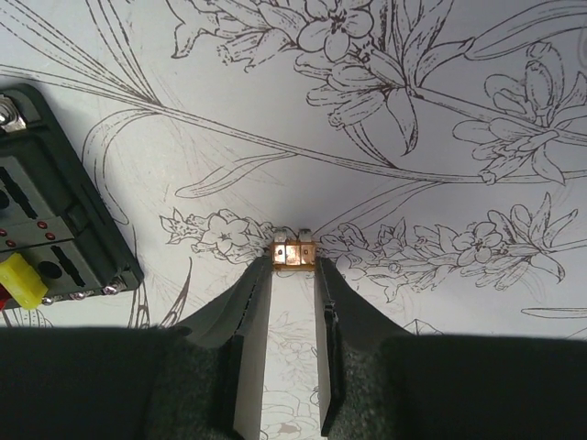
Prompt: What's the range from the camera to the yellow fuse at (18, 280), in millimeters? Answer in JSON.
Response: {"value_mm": 121}

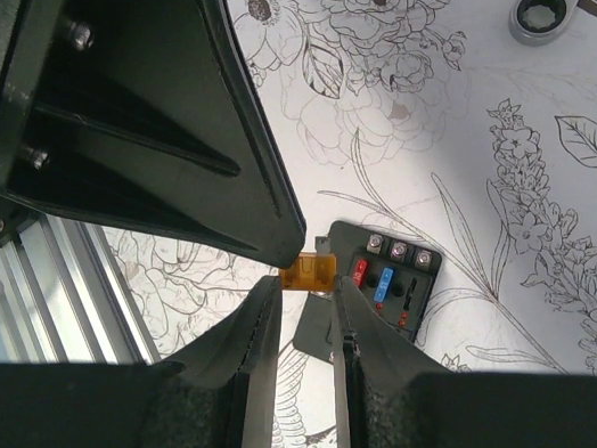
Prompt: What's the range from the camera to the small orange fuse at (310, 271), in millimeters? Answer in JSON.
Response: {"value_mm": 144}

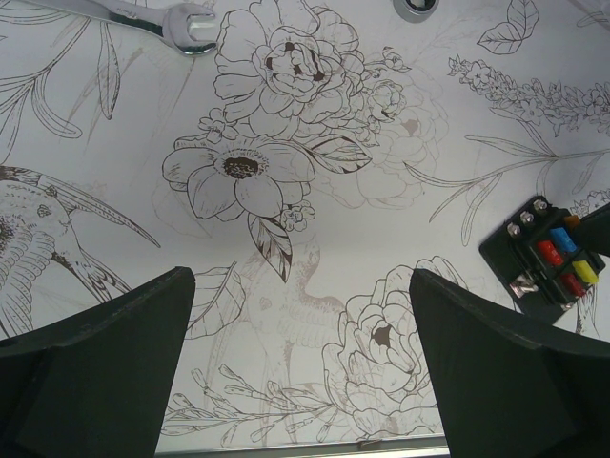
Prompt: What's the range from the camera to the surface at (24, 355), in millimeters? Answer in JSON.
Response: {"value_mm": 62}

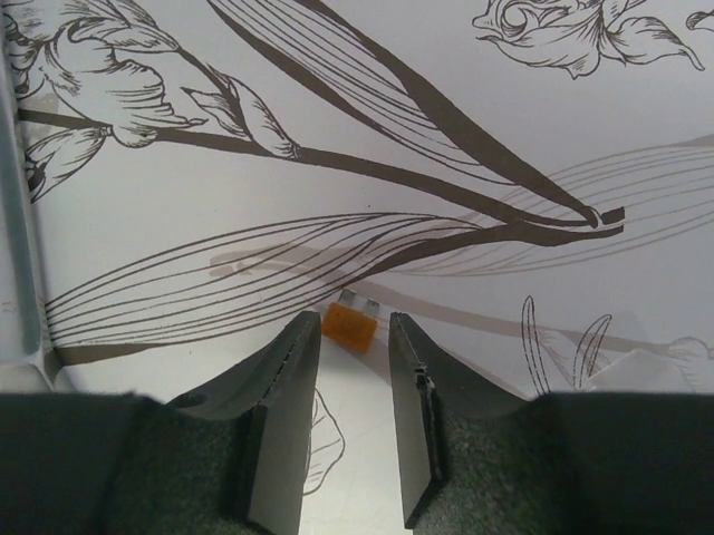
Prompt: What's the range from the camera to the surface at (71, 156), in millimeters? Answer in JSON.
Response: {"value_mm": 155}

